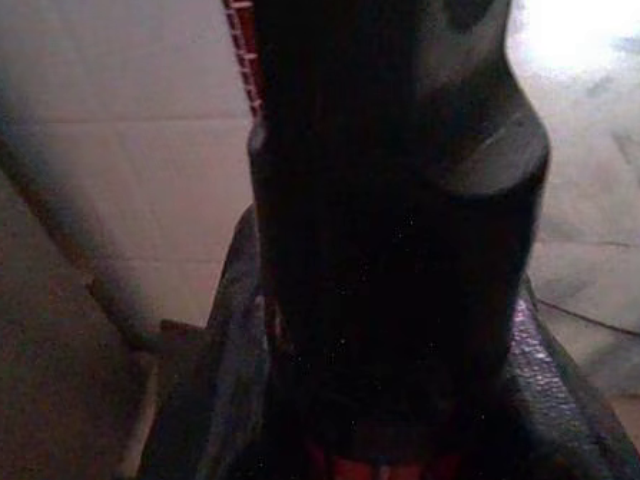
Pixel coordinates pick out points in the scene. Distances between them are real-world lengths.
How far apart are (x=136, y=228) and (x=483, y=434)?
785 millimetres

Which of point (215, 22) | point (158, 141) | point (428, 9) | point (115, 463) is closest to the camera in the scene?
point (428, 9)

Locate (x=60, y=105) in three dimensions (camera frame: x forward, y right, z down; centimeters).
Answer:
(66.9, -29.5, -15.4)

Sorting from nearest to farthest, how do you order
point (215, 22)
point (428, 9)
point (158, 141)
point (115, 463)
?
point (428, 9), point (215, 22), point (158, 141), point (115, 463)

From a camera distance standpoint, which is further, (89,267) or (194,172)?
(89,267)

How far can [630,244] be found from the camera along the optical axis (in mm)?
1036

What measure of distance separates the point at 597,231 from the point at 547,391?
44.22 inches

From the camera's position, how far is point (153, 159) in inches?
27.51

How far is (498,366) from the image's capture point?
6.2 cm

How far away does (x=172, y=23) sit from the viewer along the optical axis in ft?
1.838

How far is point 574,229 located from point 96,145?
841mm

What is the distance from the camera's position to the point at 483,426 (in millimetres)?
64

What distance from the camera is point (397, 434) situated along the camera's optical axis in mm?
61

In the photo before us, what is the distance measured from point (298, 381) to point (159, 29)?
1.876 ft

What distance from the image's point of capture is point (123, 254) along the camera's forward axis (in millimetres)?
850

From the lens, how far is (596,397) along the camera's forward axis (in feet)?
0.207

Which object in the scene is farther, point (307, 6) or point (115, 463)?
point (115, 463)

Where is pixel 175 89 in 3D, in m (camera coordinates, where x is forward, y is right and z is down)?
(0.616, -0.152, -0.159)

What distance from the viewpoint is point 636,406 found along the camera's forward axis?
32.89 inches

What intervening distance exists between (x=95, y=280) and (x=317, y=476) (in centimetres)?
90.7

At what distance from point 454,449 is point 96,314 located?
0.788m

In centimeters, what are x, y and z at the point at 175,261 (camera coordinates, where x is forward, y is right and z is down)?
(83.5, -20.5, 3.0)

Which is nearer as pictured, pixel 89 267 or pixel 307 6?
pixel 307 6
